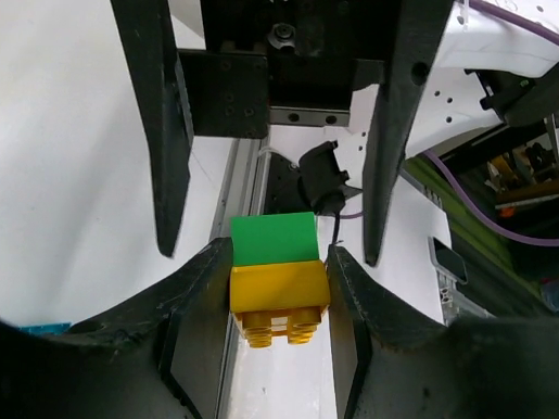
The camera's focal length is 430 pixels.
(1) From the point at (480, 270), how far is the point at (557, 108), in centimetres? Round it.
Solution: It comes to 312 centimetres.
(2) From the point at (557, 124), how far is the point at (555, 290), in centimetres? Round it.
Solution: It comes to 394 centimetres.
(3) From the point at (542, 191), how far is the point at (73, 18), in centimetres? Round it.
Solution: It comes to 413 centimetres.
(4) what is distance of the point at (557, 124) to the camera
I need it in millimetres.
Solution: About 626 millimetres.
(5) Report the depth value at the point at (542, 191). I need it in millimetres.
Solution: 3736 millimetres from the camera.
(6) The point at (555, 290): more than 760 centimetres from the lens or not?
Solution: no
